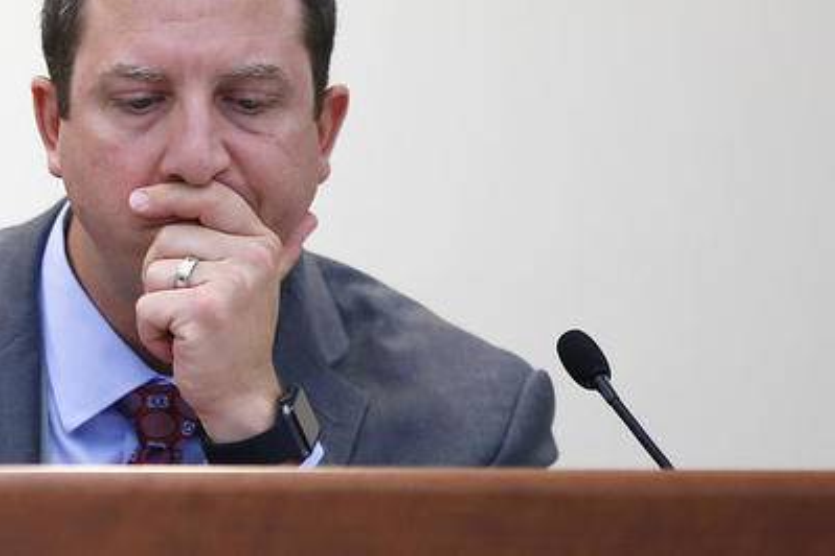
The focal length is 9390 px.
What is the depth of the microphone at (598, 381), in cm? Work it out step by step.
Opposite edges: (573, 329), (660, 469)
Actual size parallel to the image plane ~ 8.5 cm
Size in pixels = sqrt((660 - 573)**2 + (469 - 329)**2) = 165 px
Distance = focal length * actual size / size in pixels = 9390 * 8.5 / 165 = 483.7 cm
